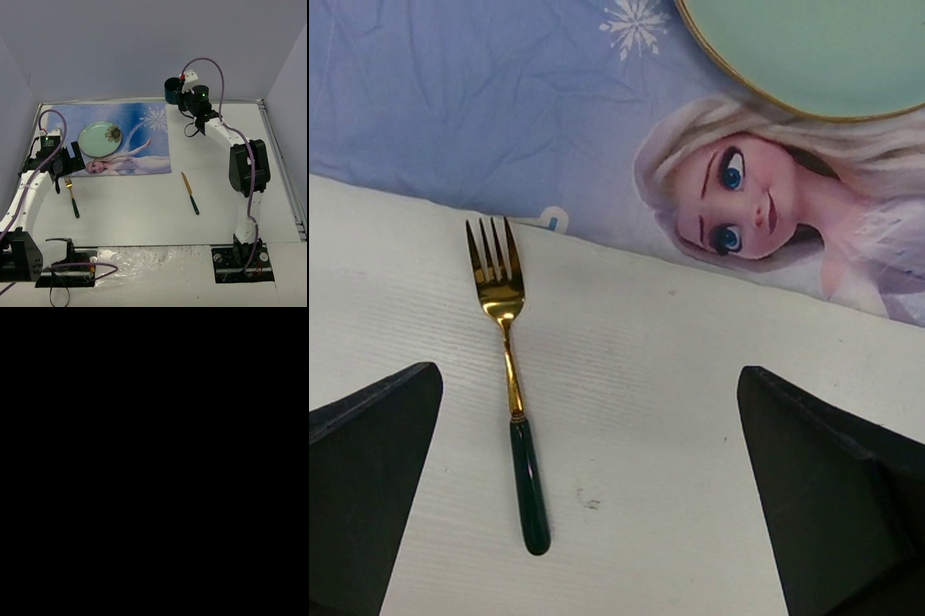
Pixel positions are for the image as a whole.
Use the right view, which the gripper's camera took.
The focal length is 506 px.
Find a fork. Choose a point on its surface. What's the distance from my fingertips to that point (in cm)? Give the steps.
Where the fingertips would meet: pixel (589, 375), depth ≈ 14.9 cm
Fork: pixel (512, 388), depth ≈ 26.8 cm
Forward = object depth − fingertip depth = 26.8 − 14.9 = 11.9 cm
Right of the fingertips ≈ -4.5 cm
Down from the fingertips ≈ 2.1 cm
Straight-line distance = √(forward² + right² + down²) = √(11.9² + (-4.5)² + 2.1²) = 12.9 cm
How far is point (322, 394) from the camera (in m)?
0.26
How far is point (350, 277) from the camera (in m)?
0.25
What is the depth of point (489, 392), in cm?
27.0
